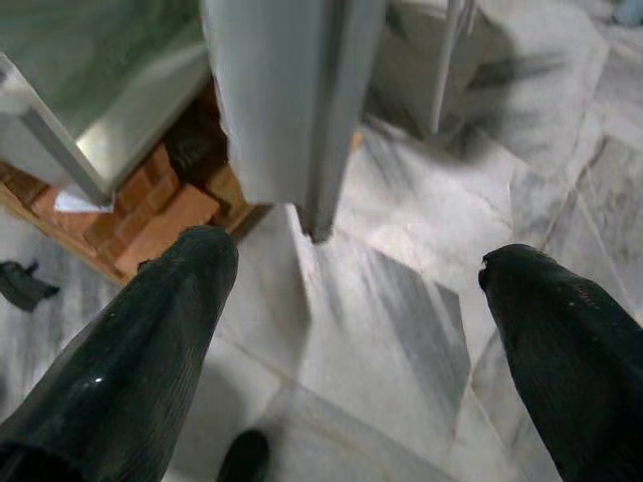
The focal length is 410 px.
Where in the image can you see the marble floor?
[402, 332]
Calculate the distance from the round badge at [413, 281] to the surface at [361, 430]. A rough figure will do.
Not in view.
